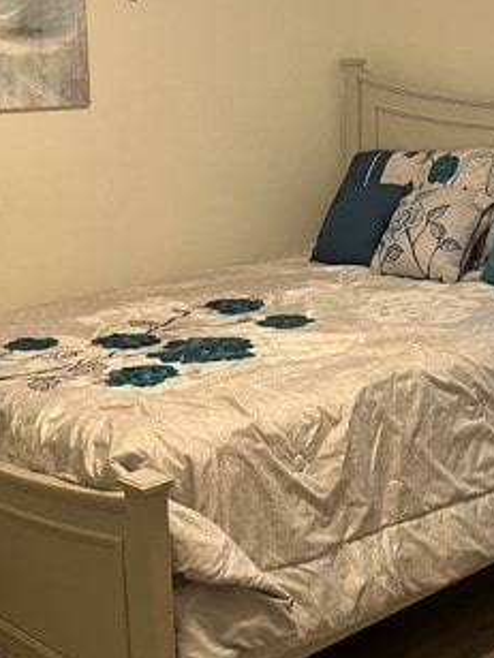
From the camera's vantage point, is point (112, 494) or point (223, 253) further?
point (223, 253)

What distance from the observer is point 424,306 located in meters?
3.33

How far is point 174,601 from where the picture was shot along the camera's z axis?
7.57 feet

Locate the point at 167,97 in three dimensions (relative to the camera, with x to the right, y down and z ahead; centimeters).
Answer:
(-25, -75, 400)

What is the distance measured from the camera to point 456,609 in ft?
10.6

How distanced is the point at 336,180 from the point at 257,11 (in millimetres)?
695

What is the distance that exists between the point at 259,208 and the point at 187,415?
192cm

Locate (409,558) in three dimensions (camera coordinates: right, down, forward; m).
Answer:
(0.37, 0.53, 2.74)

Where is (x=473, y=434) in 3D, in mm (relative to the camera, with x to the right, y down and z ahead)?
(546, 255, 2888)

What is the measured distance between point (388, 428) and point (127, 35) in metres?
1.76

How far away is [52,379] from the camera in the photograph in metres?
2.79

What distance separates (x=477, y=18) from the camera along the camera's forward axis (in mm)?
4101

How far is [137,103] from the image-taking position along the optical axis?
3.92 metres

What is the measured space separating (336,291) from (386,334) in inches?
22.4

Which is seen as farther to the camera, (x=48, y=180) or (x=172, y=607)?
(x=48, y=180)

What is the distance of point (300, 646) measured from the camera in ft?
8.46

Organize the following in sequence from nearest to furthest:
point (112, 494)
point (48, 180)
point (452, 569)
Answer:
1. point (112, 494)
2. point (452, 569)
3. point (48, 180)

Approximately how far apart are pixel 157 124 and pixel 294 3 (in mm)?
744

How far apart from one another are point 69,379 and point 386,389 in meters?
0.71

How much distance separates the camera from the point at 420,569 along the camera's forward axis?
277cm

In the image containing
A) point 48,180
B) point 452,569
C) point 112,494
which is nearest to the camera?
point 112,494

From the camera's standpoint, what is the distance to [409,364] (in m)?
2.80
